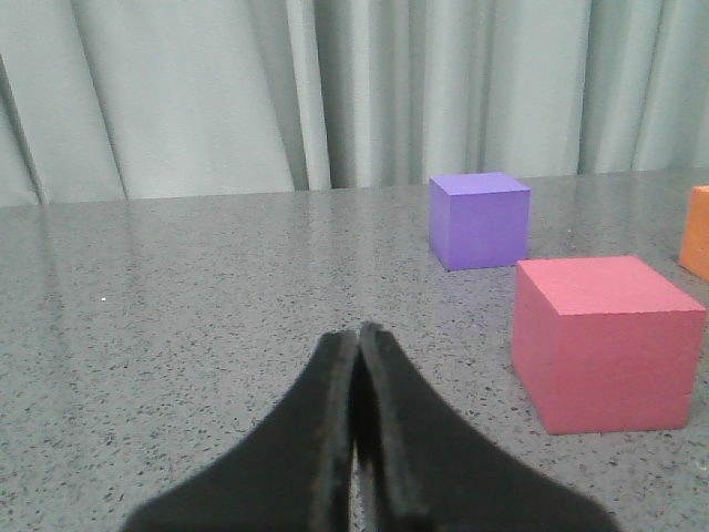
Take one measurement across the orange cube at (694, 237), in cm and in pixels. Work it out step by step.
Actual span: about 6.0 cm
Opposite edges: (694, 187), (694, 273)
Span in pixels = 273 - 187 = 86 px
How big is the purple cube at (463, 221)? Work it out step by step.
Actual span: about 7.9 cm
Opposite edges: (429, 221), (527, 221)
Span in pixels = 527 - 429 = 98 px
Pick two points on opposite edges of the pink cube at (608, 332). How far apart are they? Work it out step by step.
Actual span: about 8.1 cm
Opposite edges: (605, 258), (612, 430)
Span in pixels = sqrt((612 - 605)^2 + (430 - 258)^2) = 172 px
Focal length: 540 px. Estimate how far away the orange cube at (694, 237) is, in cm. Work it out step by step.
Distance from the camera = focal length * actual span / span in pixels = 540 * 6.0 / 86 = 37.7 cm
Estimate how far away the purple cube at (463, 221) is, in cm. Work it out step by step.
Distance from the camera = focal length * actual span / span in pixels = 540 * 7.9 / 98 = 43.5 cm
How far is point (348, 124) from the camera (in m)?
0.661
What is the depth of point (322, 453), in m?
0.070
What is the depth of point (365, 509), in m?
0.099
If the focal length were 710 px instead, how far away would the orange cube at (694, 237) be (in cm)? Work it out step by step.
Distance from the camera = focal length * actual span / span in pixels = 710 * 6.0 / 86 = 49.5 cm
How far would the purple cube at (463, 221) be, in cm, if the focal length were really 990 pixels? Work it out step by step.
Distance from the camera = focal length * actual span / span in pixels = 990 * 7.9 / 98 = 79.8 cm
